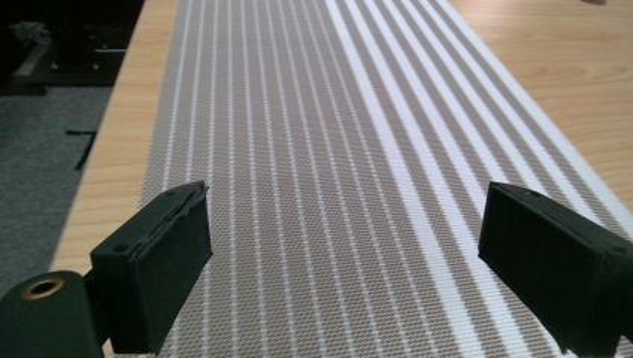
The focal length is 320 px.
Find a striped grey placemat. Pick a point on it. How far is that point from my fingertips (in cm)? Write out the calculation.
Where the fingertips would meet: at (345, 197), depth ~ 11.2 cm
Striped grey placemat: at (348, 115), depth ~ 23.7 cm
Ahead = object depth - fingertip depth = 23.7 - 11.2 = 12.5 cm
Right of the fingertips ~ 1.4 cm
Down from the fingertips ~ -5.3 cm
Straight-line distance = sqrt(ahead**2 + right**2 + down**2) = sqrt(12.5**2 + 1.4**2 + (-5.3)**2) = 13.6 cm
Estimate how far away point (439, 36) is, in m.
0.321
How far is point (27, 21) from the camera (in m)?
1.177
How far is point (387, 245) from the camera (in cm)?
17.8
